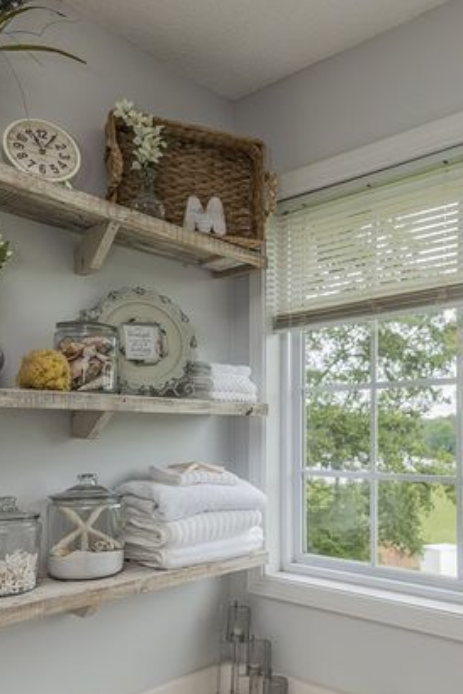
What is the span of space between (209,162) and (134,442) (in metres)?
0.81

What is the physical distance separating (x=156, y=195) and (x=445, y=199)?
76cm

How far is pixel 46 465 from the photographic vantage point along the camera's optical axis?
1696 millimetres

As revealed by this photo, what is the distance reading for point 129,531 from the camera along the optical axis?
1717 millimetres

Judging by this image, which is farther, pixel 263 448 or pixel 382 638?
pixel 263 448

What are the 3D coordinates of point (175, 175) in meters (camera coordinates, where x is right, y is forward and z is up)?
(-0.15, 1.96, 0.46)

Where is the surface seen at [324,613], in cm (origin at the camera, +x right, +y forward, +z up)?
(26, 184, -76)

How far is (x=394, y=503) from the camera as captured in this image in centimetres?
190

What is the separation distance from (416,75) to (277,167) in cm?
50

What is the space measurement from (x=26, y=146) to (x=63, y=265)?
0.30 metres

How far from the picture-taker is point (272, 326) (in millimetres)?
2155

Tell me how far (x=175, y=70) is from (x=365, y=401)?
1.12 meters

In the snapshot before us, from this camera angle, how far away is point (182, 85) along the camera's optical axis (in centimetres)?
218

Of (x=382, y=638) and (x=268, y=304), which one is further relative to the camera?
(x=268, y=304)

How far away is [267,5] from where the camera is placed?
186 cm

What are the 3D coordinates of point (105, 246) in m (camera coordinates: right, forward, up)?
(-0.29, 1.70, 0.23)

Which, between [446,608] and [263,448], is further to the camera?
[263,448]

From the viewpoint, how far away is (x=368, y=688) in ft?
5.59

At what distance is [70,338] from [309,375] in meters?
0.83

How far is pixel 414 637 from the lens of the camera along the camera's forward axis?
1629 mm

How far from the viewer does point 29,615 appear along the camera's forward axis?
4.46 feet
